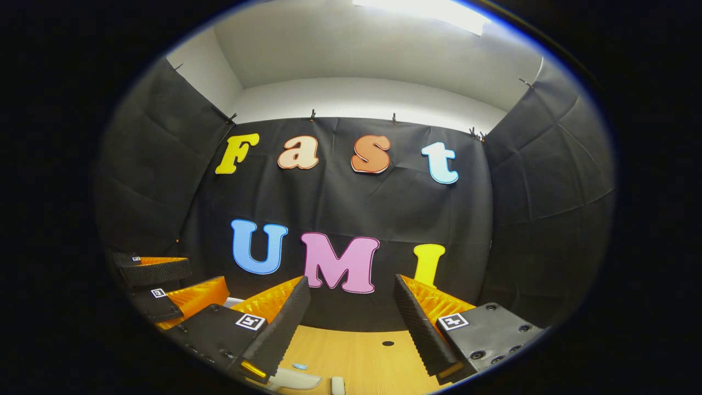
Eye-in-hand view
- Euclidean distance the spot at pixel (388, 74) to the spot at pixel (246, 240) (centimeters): 343.7
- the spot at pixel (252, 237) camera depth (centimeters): 78.0
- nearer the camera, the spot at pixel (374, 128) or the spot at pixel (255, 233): spot at pixel (255, 233)
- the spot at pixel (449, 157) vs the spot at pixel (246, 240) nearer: spot at pixel (246, 240)
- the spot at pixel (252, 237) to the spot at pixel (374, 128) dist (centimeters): 101.5
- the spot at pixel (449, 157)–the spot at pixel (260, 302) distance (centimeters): 112.6
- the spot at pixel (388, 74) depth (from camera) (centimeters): 231.5
